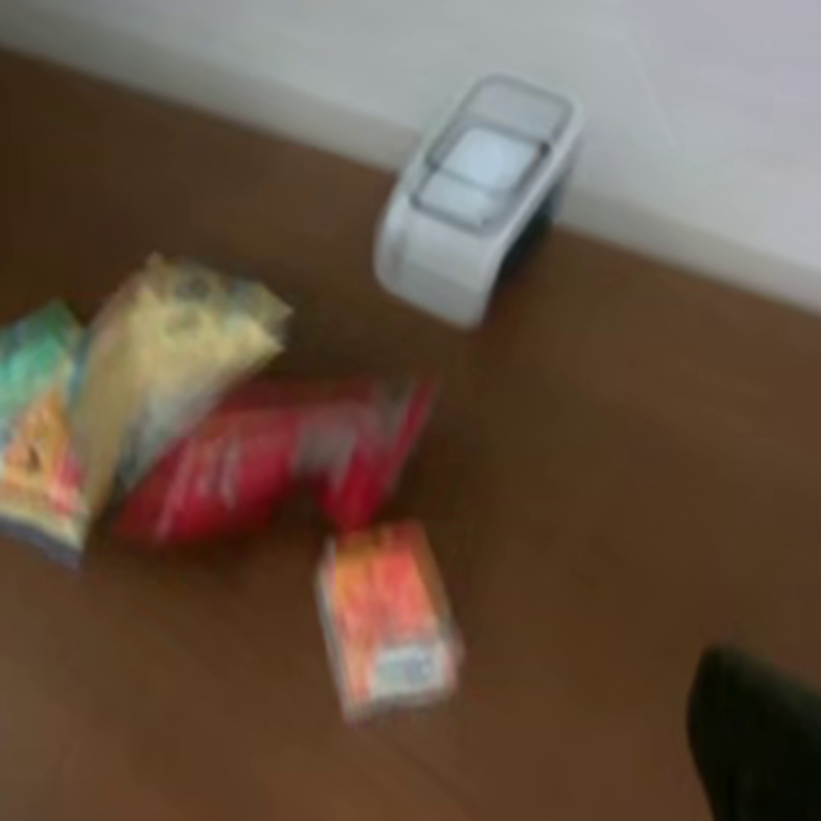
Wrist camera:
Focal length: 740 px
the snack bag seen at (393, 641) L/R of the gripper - Right
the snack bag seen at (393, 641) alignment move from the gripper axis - Right by 0.03m, then down by 0.17m
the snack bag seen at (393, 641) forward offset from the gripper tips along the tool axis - 0.20m
